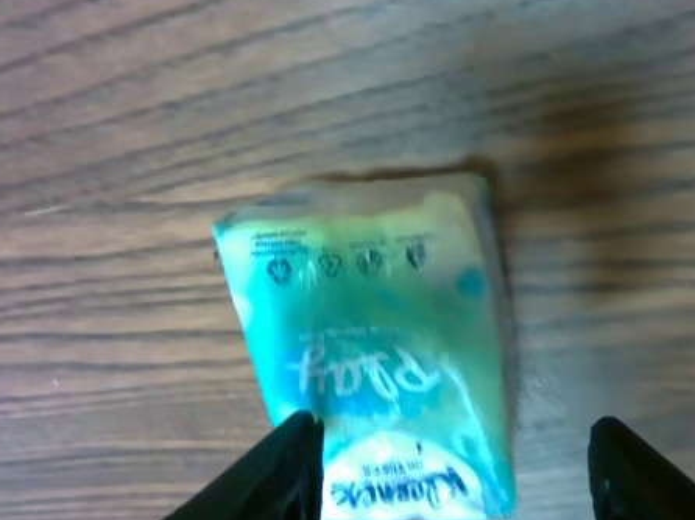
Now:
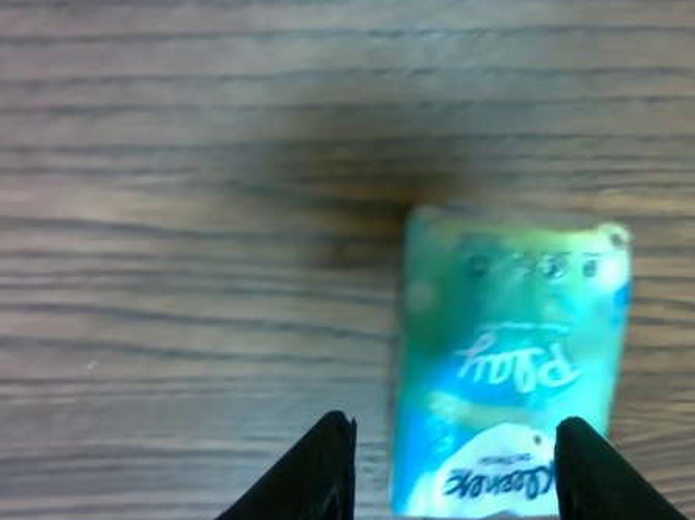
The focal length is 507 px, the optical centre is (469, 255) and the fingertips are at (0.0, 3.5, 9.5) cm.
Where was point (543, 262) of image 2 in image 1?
[354, 256]
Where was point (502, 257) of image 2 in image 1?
[308, 257]
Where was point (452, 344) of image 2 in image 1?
[282, 358]
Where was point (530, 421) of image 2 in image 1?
[406, 428]
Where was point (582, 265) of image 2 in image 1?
[404, 252]
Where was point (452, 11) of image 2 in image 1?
out of view
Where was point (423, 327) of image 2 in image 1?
[253, 341]
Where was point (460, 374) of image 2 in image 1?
[301, 388]
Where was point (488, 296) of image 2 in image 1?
[301, 303]
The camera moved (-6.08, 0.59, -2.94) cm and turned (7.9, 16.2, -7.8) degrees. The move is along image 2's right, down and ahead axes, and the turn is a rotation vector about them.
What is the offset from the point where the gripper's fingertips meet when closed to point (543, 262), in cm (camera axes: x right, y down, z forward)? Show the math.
Same point in image 1: (354, 256)
Lens distortion: small
With the camera's turn undone = (354, 256) rotated by (-7.9, -16.2, 7.8) degrees = (183, 303)
Shift in x = 183 - 543 = -360 px
Pixels from centre = 183 - 469 = -286 px
Depth = (focal length · move right - pixels from centre · move ahead) / shift = (507 · (-6.08) - (-286) · (-2.94)) / (-360) = (-3082.56 - 840.84) / (-360) = -3923.4 / (-360) = 10.9 cm
Right of the camera = (x - centre x) · depth / focal length = (543 - 469) · 10.9 / 507 = 1.6 cm
Down from the camera = (y - centre y) · depth / focal length = (262 - 255) · 10.9 / 507 = 0.2 cm
From the fingertips = (right, down, depth) - fingertips = (1.6, 0.2, 10.9) - (0.0, 3.5, 9.5) = (1.6, -3.3, 1.4) cm
Between the fingers? no
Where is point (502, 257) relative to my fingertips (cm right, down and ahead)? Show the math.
Same point in image 1: (308, 257)
Lens distortion: small
With the camera's turn undone = (308, 257) rotated by (-7.9, -16.2, 7.8) degrees = (124, 297)
Shift in x = 124 - 502 = -378 px
Pixels from centre = 124 - 469 = -345 px
Depth = (focal length · move right - pixels from centre · move ahead) / shift = (507 · (-6.08) - (-345) · (-2.94)) / (-378) = (-3082.56 - 1014.3) / (-378) = -4096.86 / (-378) = 10.8 cm
Right of the camera = (x - centre x) · depth / focal length = (502 - 469) · 10.8 / 507 = 0.7 cm
Down from the camera = (y - centre y) · depth / focal length = (257 - 255) · 10.8 / 507 = 0.0 cm
From the fingertips = (right, down, depth) - fingertips = (0.7, 0.0, 10.8) - (0.0, 3.5, 9.5) = (0.7, -3.5, 1.3) cm
Between the fingers? no
